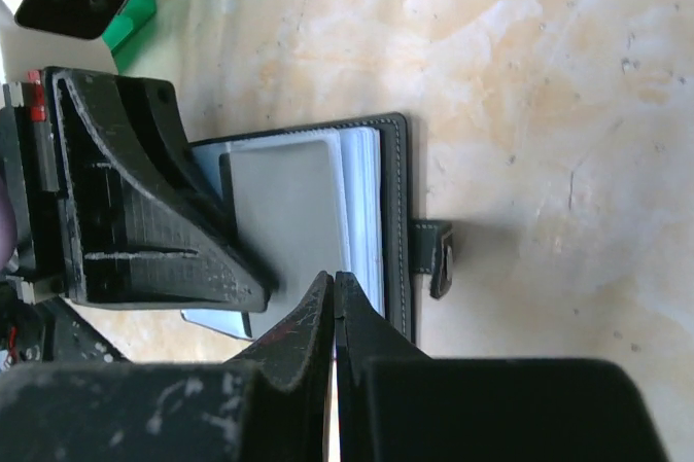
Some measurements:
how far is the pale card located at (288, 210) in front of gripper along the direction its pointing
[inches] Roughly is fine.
2in

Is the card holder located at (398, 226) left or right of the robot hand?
Right

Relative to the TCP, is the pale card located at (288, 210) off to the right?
No

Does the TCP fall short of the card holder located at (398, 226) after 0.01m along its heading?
Yes

